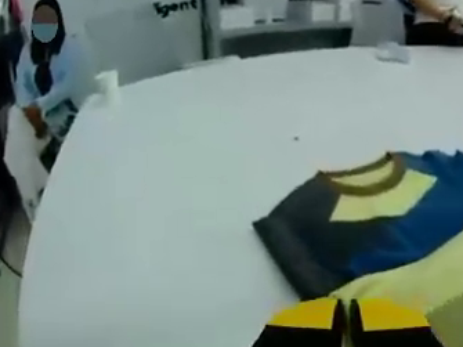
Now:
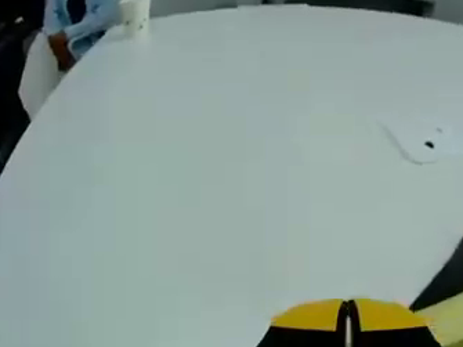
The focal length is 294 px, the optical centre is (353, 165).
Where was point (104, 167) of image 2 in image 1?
[121, 180]
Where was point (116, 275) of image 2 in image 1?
[138, 219]
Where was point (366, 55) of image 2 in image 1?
[272, 93]
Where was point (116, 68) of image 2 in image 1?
[107, 128]
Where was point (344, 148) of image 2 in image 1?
[249, 149]
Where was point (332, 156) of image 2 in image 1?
[242, 154]
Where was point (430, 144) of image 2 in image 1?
[302, 138]
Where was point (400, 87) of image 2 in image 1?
[290, 110]
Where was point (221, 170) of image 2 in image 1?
[186, 169]
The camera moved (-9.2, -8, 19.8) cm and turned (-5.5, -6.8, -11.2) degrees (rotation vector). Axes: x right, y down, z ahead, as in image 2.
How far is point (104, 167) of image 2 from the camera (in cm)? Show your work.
Match in image 1: (121, 180)
Lens distortion: too large to triangulate
Depth: about 18.7 cm
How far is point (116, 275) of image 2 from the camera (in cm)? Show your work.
Match in image 1: (138, 219)
Lens distortion: too large to triangulate
Depth: about 12.9 cm
